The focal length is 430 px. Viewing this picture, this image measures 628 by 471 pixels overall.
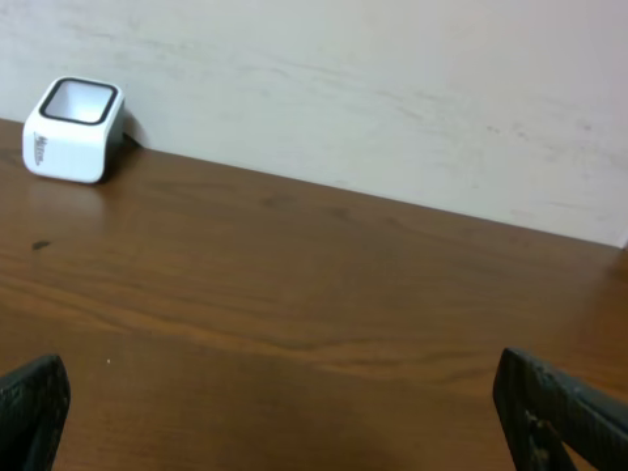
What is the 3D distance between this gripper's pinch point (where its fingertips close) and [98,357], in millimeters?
233

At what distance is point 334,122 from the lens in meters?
0.58

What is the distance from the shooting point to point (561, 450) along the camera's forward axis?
8.0 centimetres

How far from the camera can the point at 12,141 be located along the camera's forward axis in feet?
1.65

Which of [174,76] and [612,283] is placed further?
[612,283]

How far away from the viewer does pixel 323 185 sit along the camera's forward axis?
2.049 feet

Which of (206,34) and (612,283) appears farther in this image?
(612,283)

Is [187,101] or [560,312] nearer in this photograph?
[560,312]

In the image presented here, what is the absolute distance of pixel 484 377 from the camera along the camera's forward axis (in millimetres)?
363

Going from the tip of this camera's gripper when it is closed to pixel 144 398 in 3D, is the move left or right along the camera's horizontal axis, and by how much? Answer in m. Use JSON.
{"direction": "left", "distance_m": 0.099}

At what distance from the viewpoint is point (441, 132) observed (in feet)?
1.95

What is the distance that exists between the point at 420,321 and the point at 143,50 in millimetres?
464

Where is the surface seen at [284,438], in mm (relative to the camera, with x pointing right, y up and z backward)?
(-19, -128, -266)

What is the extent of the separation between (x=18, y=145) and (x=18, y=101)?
0.303 feet

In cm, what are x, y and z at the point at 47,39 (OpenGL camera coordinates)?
(-34.2, 25.2, -51.1)

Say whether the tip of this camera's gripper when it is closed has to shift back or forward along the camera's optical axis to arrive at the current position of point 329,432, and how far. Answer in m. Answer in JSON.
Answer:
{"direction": "forward", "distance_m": 0.184}

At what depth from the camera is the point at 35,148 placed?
436 mm

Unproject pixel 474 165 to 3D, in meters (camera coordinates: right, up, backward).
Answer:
(0.223, 0.099, -0.619)

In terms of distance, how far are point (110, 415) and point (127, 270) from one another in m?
0.14

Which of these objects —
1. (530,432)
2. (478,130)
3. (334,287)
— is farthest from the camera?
(478,130)

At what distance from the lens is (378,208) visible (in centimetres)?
60.2

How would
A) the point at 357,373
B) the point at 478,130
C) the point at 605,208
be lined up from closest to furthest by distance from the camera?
the point at 357,373 < the point at 478,130 < the point at 605,208

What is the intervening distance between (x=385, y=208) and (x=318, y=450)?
394mm

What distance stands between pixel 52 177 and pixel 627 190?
76.9cm

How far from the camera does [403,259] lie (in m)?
0.50

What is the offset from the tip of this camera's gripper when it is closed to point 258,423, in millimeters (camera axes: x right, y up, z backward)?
(-27, -86, -175)

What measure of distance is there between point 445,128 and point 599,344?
0.31 meters
